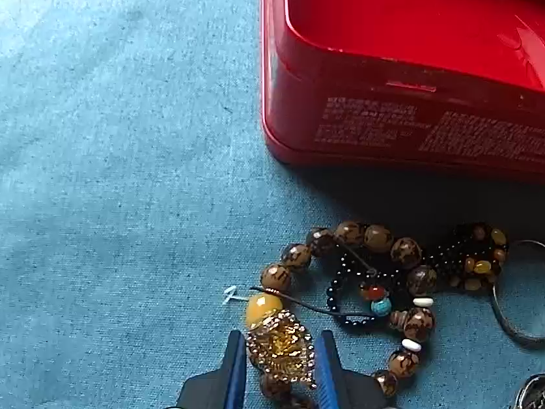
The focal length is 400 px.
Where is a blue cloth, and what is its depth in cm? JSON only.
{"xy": [64, 185], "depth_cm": 15.3}
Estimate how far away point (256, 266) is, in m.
0.15
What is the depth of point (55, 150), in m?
0.16
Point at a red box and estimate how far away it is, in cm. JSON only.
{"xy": [437, 23], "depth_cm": 21.0}
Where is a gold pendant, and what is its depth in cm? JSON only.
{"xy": [281, 350], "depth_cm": 12.5}
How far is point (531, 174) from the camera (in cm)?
16.9
